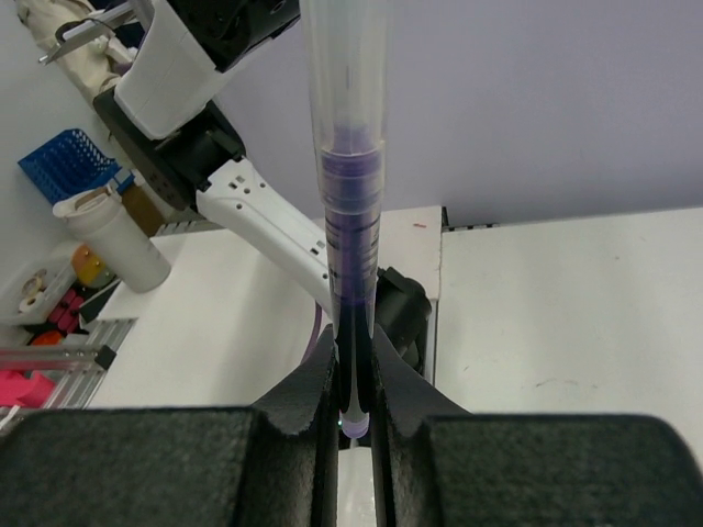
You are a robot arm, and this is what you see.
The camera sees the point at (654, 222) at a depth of 582 mm.
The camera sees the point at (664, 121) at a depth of 545 mm.
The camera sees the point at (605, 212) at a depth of 658 mm.
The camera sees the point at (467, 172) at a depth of 649 mm.
